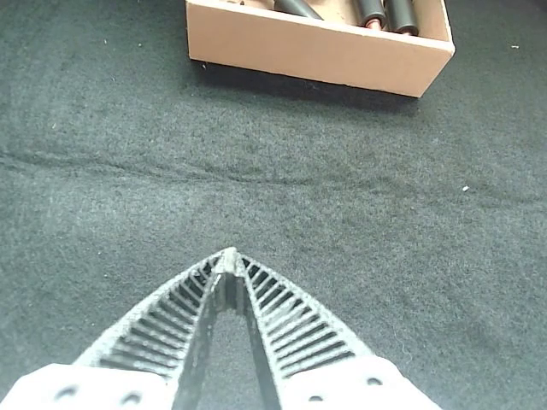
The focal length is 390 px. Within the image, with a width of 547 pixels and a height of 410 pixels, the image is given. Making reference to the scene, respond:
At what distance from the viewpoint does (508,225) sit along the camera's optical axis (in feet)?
0.70

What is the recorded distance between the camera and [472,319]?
0.19 metres

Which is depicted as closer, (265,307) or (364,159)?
(265,307)

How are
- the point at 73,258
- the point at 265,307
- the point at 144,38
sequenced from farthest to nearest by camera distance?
the point at 144,38 → the point at 73,258 → the point at 265,307

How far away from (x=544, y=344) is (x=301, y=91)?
183 mm

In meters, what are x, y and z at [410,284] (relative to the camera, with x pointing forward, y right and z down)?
(0.189, 0.070, 0.041)

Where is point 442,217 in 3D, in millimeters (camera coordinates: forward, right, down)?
(208, 94, 10)

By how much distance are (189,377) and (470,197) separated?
18.8cm

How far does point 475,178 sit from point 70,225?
0.700ft

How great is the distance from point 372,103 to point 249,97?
0.246 feet

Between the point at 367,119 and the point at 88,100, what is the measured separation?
0.15 metres

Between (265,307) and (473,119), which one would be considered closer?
(265,307)

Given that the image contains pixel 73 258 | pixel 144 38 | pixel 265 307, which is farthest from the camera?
pixel 144 38

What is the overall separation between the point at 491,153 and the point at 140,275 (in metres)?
0.21

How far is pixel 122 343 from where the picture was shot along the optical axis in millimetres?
85

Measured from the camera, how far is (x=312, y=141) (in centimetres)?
21.4

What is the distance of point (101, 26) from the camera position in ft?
0.74

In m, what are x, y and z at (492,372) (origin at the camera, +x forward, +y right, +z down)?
(0.177, 0.103, 0.080)

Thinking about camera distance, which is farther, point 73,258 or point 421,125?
point 421,125

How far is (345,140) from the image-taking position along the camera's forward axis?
21.8 cm

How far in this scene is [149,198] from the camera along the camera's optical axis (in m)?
0.18

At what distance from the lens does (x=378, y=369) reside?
7.8 centimetres

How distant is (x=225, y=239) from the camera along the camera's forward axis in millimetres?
181
